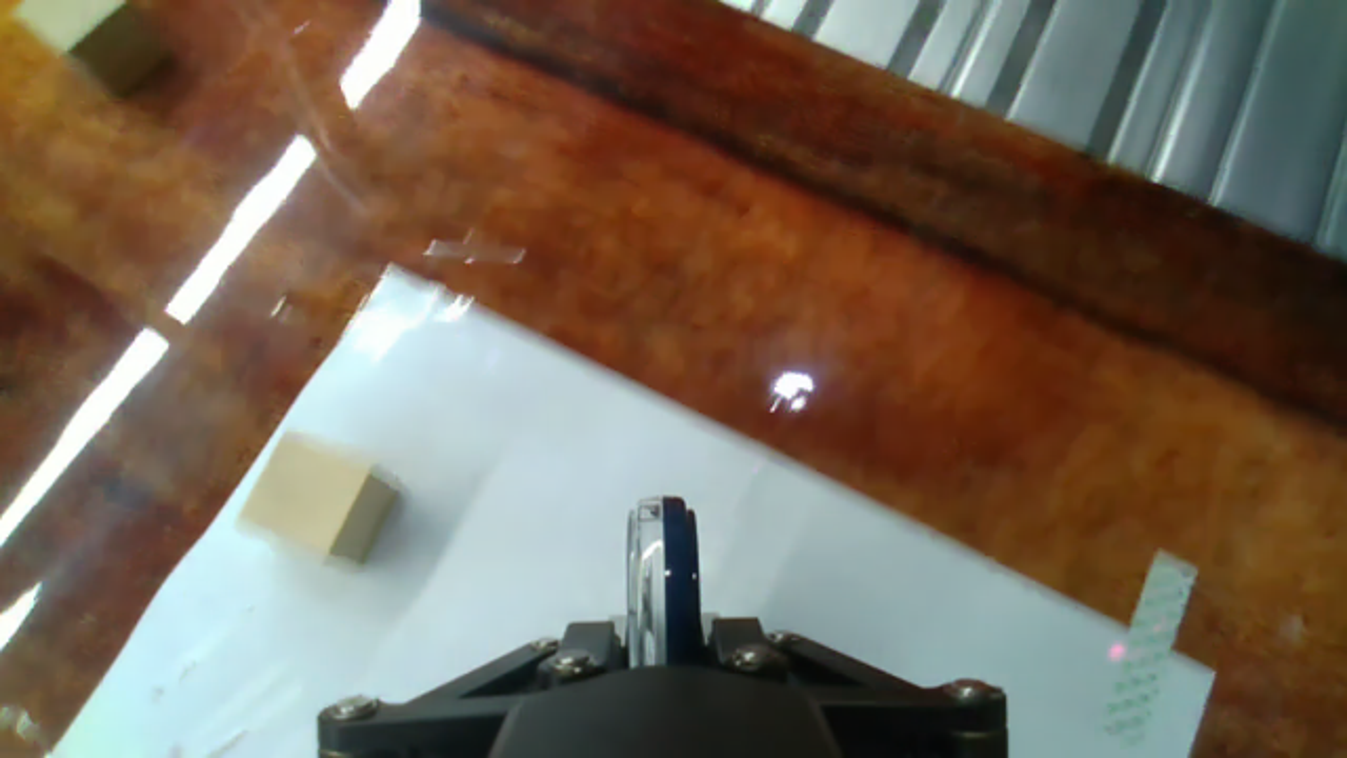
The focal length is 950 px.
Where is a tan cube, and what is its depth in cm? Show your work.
Location: (320, 502)
Edges: (262, 473), (380, 524)
Size in pixels = sqrt((380 - 262)^2 + (524 - 473)^2) = 129 px
Actual size: about 3.8 cm
Distance = focal length * actual size / size in pixels = 950 * 3.8 / 129 = 28.0 cm
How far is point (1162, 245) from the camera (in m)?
0.34
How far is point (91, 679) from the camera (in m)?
0.29
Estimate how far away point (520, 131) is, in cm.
36.0
